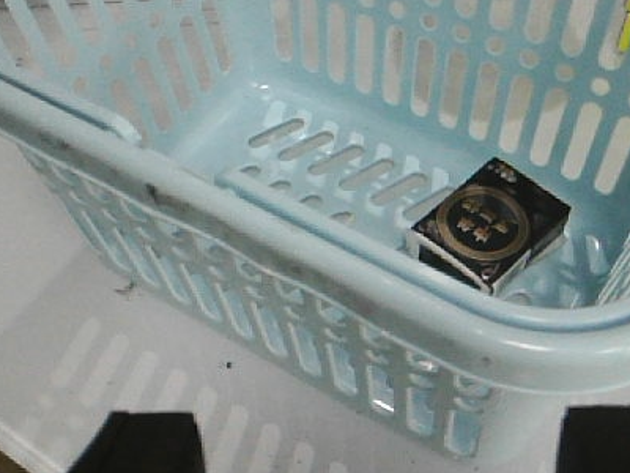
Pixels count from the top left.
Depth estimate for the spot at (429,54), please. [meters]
~0.438 m

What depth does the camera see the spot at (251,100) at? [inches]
~19.6 in

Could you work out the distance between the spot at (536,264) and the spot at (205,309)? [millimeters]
~177 mm

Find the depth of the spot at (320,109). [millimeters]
~490 mm

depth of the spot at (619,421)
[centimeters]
~10.2 cm

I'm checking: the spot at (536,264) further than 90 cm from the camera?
Nope

